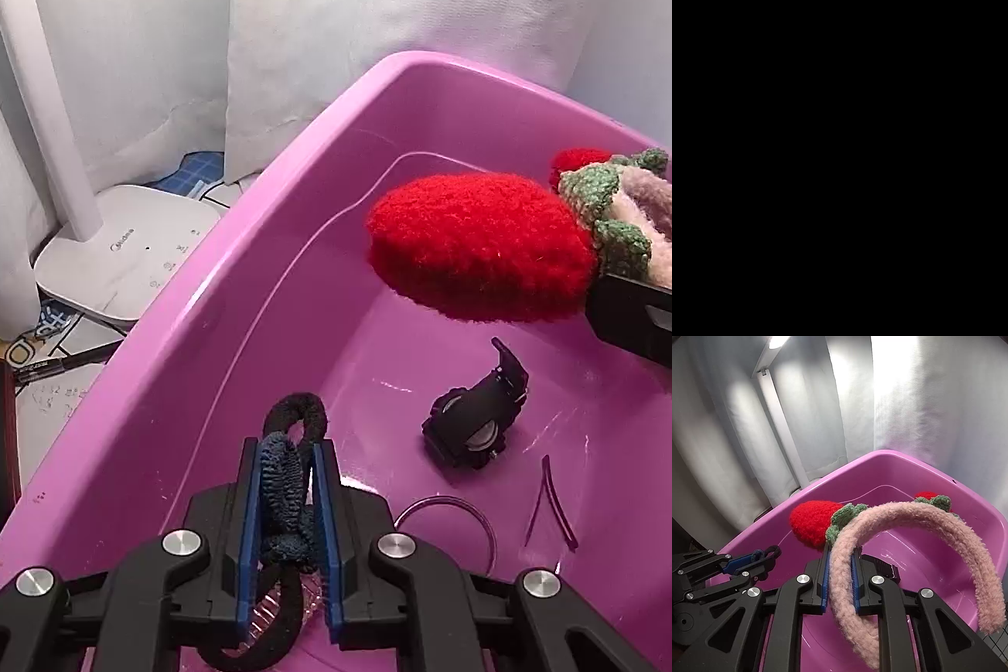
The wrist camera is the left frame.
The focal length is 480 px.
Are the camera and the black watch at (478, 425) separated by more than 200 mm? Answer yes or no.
Yes

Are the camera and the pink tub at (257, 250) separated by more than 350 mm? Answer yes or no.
No

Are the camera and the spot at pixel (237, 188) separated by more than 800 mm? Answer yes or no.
No

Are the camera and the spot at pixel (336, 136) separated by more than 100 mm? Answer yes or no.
Yes

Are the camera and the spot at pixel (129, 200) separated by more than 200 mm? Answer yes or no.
Yes

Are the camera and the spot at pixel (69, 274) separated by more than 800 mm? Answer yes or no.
No

